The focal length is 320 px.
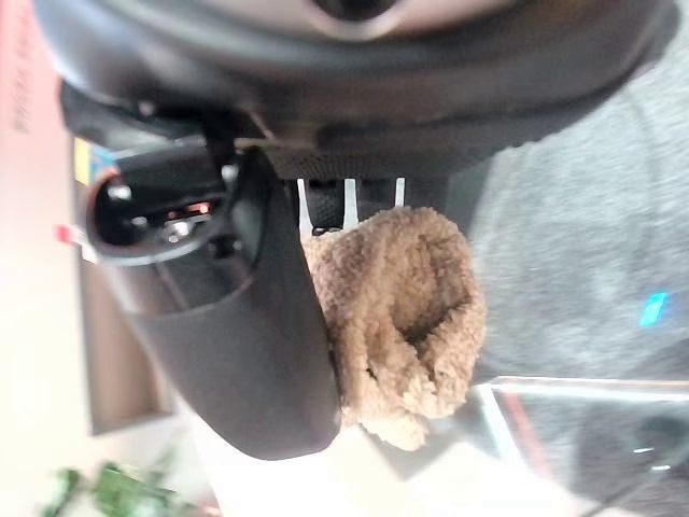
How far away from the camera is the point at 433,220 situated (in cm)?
9.8

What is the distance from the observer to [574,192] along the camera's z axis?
48.9cm

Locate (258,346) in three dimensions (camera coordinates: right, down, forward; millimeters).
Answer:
(-16, 15, 62)

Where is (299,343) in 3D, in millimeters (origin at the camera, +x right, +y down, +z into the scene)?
(-9, 16, 68)

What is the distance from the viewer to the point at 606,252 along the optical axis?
46.7 cm

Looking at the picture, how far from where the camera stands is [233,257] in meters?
0.051

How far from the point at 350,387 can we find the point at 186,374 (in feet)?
0.137

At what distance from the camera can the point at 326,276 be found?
0.092 meters

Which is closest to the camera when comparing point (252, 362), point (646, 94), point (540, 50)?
point (540, 50)

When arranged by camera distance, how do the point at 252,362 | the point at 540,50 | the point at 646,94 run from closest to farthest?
1. the point at 540,50
2. the point at 252,362
3. the point at 646,94

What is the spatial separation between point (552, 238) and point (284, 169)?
55.3cm

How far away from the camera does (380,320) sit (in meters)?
0.090

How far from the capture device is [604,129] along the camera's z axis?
45.5 cm

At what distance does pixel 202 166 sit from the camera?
2.07 inches

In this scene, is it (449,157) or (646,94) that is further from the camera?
(646,94)

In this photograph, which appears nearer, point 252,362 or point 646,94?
point 252,362

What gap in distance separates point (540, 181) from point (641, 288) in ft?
0.668

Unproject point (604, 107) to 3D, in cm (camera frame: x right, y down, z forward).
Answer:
(36.0, -22.0, 45.1)

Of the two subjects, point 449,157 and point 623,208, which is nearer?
point 449,157

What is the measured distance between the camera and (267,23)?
0.038 m

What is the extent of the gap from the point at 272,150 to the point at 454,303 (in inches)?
2.66

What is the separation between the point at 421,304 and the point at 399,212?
1.11 inches
